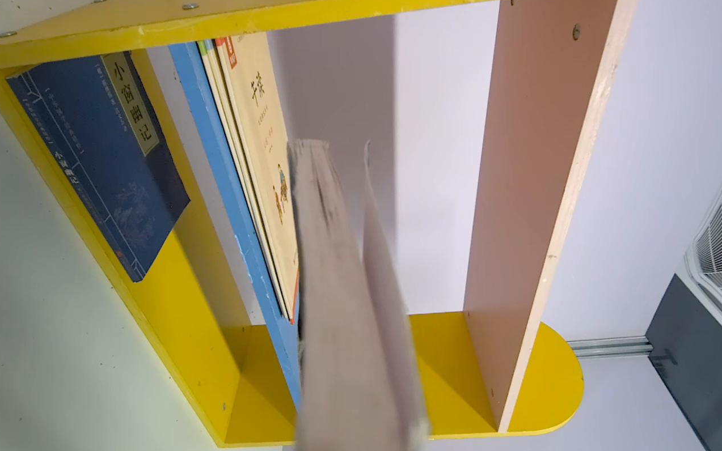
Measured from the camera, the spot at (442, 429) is 0.52m away.
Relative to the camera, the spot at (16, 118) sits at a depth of 0.25m.
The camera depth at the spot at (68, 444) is 0.29m.
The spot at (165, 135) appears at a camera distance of 0.43m.
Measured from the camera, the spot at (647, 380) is 0.94m away.
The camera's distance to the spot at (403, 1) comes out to 0.22m.
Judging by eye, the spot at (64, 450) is 0.28m from the camera.
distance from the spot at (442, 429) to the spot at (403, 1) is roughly 0.49m
